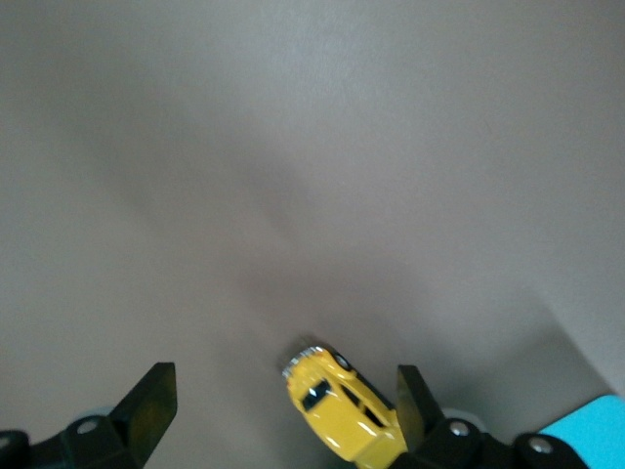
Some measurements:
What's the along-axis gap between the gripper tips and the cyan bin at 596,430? ~88 millimetres
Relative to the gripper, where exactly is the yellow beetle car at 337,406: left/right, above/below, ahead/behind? right: 27 millimetres, then down: 65 millimetres, then forward: 82 millimetres
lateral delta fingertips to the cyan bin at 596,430 right: 209 millimetres
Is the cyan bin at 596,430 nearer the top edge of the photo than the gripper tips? no
